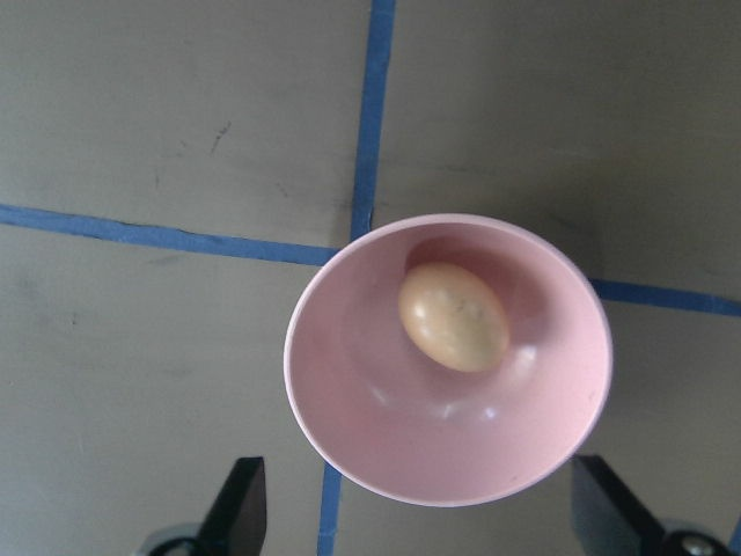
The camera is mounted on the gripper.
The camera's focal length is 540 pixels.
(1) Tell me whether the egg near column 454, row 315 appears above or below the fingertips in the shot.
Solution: In the shot, the egg near column 454, row 315 is above the fingertips.
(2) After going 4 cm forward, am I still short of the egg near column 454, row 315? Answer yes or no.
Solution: yes
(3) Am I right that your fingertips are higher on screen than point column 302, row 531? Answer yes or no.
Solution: Yes.
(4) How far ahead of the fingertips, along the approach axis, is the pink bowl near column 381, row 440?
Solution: About 9.7 cm, forward only.
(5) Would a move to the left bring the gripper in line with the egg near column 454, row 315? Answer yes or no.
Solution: no
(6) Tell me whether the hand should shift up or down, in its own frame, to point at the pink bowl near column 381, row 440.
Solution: Shift down.
